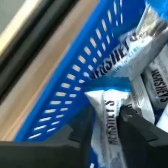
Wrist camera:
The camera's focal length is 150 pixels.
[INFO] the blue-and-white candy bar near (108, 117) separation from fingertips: 1.4 centimeters
